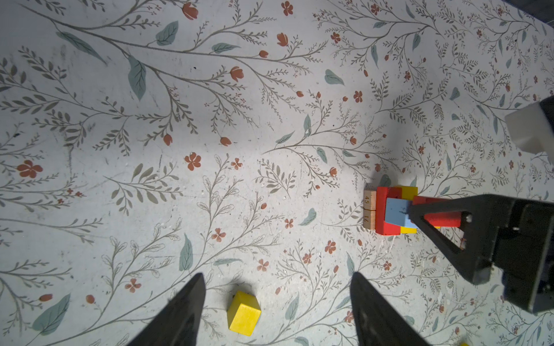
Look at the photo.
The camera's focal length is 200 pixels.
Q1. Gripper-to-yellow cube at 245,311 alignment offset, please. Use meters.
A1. left: 0.03 and down: 0.12

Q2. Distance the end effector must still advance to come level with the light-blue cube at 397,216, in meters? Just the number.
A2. 0.13

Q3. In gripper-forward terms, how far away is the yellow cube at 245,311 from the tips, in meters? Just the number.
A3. 0.06

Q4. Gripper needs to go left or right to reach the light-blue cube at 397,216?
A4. right

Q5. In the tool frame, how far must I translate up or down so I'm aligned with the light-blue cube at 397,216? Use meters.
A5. down: 0.06

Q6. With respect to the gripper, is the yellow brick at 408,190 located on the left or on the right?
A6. right

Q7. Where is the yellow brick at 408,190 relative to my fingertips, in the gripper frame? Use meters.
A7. right: 0.18, down: 0.05 and forward: 0.17

